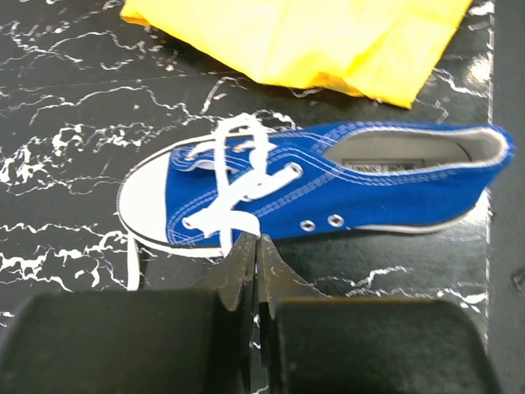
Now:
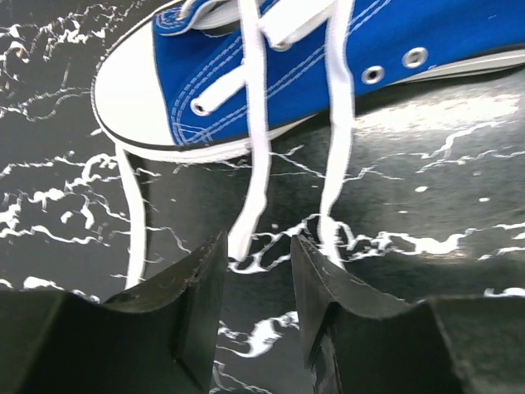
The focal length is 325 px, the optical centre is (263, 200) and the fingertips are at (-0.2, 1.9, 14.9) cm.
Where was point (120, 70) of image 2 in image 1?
[141, 183]
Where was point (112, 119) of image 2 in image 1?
[128, 216]
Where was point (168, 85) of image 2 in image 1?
[170, 204]
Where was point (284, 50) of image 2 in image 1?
[247, 201]
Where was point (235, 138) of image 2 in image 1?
[211, 246]
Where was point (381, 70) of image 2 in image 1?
[313, 224]
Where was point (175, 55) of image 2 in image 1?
[179, 183]
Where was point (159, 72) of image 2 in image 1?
[166, 192]
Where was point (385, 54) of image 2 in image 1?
[314, 216]
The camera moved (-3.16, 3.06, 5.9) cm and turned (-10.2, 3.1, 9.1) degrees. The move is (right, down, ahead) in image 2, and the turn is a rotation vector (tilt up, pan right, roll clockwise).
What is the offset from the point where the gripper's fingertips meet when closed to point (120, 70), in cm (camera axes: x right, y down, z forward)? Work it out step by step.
Same point in image 1: (141, 183)
Lens distortion: small
Corrected for the turn = (141, 183) rotated by (10.2, -3.1, -9.1) degrees = (112, 145)
Parallax in y = 145 - 70 = 75 px
Pixels from centre = 145 - 200 = -55 px
Depth = (focal length * move down - pixels from centre * move ahead) / parallax = (325 * 3.06 - (-55) * 5.9) / 75 = (994.5 - (-324.5)) / 75 = 1319 / 75 = 17.6 cm
Right of the camera = (x - centre x) * depth / focal length = (120 - 263) * 17.6 / 325 = -7.7 cm
Down from the camera = (y - centre y) * depth / focal length = (70 - 200) * 17.6 / 325 = -7.0 cm
From the fingertips = (right, down, depth) - fingertips = (-7.7, -7.0, 17.6) - (-0.2, 1.9, 14.9) = (-7.5, -8.9, 2.7) cm
Between the fingers? no
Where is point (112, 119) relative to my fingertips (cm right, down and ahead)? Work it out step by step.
Same point in image 1: (128, 216)
Lens distortion: small
Corrected for the turn = (128, 216) rotated by (10.2, -3.1, -9.1) degrees = (106, 181)
Parallax in y = 181 - 119 = 62 px
Pixels from centre = 181 - 200 = -19 px
Depth = (focal length * move down - pixels from centre * move ahead) / parallax = (325 * 3.06 - (-19) * 5.9) / 62 = (994.5 - (-112.1)) / 62 = 1106.6 / 62 = 17.8 cm
Right of the camera = (x - centre x) * depth / focal length = (112 - 263) * 17.8 / 325 = -8.3 cm
Down from the camera = (y - centre y) * depth / focal length = (119 - 200) * 17.8 / 325 = -4.4 cm
From the fingertips = (right, down, depth) - fingertips = (-8.3, -4.4, 17.8) - (-0.2, 1.9, 14.9) = (-8.1, -6.3, 2.9) cm
Between the fingers? no
